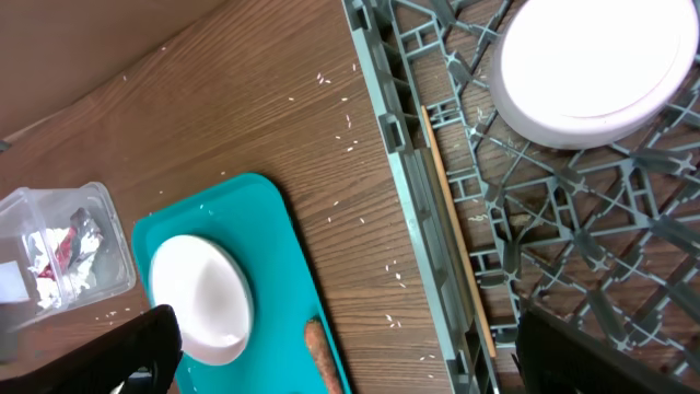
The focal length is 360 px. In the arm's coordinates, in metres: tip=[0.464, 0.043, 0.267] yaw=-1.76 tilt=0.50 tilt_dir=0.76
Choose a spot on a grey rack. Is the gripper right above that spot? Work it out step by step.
Grey rack: pixel (389, 47)
Spot straight below the gripper: (460, 196)
Gap right in the picture ≈ -0.062 m
Gap up in the picture ≈ 0.131 m
Picture right, in the arm's axes = (cos(yaw), sin(yaw)) = (cos(-1.76), sin(-1.76)) = (-0.188, -0.982)
Picture up, in the arm's axes = (-sin(yaw), cos(yaw)) = (0.982, -0.188)
Move = gap right × picture right + gap up × picture up = -0.062 × (-0.188, -0.982) + 0.131 × (0.982, -0.188) = (0.140, 0.036) m
Goal = tip + move = (0.464, 0.043) + (0.140, 0.036) = (0.604, 0.079) m
Length of the move = √(0.140² + 0.036²) = 0.145 m
Lined up (within 0.02 m)? 0.145 ≥ 0.02, so no
